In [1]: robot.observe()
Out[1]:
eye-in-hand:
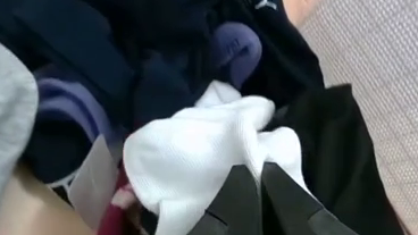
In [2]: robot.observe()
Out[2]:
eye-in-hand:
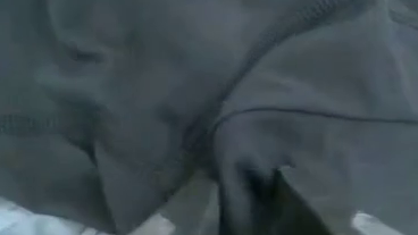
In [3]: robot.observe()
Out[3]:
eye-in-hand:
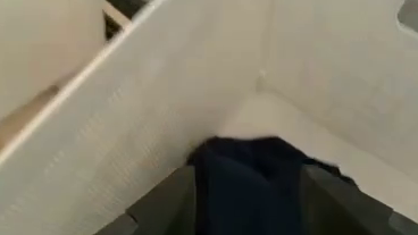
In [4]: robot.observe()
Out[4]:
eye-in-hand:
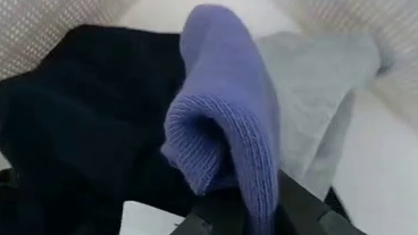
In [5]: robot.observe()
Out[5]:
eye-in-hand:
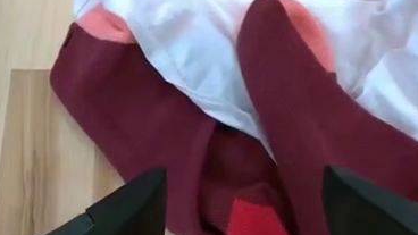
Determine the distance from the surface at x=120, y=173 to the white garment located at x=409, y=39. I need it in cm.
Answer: It's about 13.3 cm.
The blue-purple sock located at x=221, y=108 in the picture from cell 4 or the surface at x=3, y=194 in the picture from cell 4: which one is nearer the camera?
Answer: The blue-purple sock located at x=221, y=108 in the picture from cell 4 is nearer the lens.
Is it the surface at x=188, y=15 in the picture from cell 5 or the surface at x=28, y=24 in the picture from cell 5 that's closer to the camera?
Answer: I'd say the surface at x=188, y=15 in the picture from cell 5.
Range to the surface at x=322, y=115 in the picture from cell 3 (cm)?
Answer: 38.6 cm from the camera.
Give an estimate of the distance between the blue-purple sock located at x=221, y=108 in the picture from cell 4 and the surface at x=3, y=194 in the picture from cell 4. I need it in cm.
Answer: Looks like 14.7 cm.
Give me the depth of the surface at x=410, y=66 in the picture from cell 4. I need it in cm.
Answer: About 19.1 cm.
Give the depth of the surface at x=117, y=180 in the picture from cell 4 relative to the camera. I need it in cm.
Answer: Roughly 16.2 cm.
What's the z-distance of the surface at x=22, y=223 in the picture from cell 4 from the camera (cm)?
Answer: I'd say 16.3 cm.
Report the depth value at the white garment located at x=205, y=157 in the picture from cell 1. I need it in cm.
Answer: It's 12.3 cm away.
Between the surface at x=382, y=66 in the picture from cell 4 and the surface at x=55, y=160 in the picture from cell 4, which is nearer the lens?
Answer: The surface at x=55, y=160 in the picture from cell 4 is nearer the lens.
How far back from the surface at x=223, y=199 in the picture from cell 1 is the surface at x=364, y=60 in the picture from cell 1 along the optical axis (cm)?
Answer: That's about 21.3 cm.
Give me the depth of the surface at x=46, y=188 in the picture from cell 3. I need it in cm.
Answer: It's 20.0 cm away.
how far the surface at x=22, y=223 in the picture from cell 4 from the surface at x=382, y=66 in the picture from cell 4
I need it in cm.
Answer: Around 20.4 cm, point to point.
